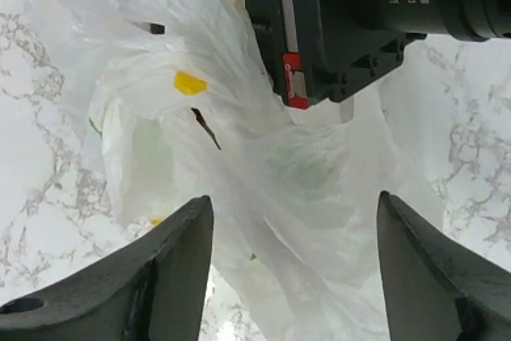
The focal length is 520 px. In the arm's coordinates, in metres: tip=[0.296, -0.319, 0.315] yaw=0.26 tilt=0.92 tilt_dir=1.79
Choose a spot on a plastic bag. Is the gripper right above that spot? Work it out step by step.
Plastic bag: pixel (295, 188)
Going straight down, the gripper lands at: (286, 196)
Offset right in the picture ≈ 0.004 m
Offset up in the picture ≈ 0.003 m
Picture right, in the arm's axes = (cos(yaw), sin(yaw)) = (cos(0.26), sin(0.26)) = (0.966, 0.257)
Picture up, in the arm's axes = (-sin(yaw), cos(yaw)) = (-0.257, 0.966)
Move = offset right · picture right + offset up · picture up = 0.004 · (0.966, 0.257) + 0.003 · (-0.257, 0.966) = (0.003, 0.004) m
Target = tip + move = (0.296, -0.319) + (0.003, 0.004) = (0.299, -0.315) m
Distance to move = √(0.003² + 0.004²) = 0.005 m
Lined up (within 0.02 m)? 0.005 < 0.02, so yes
